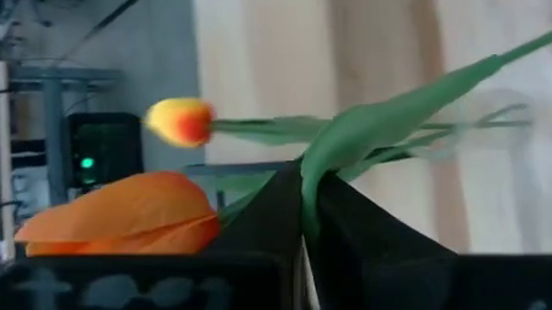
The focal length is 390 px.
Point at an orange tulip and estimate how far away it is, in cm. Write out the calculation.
Pixel: (181, 117)
Opposite edges: (179, 98), (179, 145)
Size in pixels = 145 − 98 = 47 px
Real size ≈ 3.1 cm
Distance from the camera = focal length × real size / size in pixels = 390 × 3.1 / 47 = 25.7 cm
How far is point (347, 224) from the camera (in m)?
0.07
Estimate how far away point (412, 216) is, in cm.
42.2
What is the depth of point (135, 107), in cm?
290.0
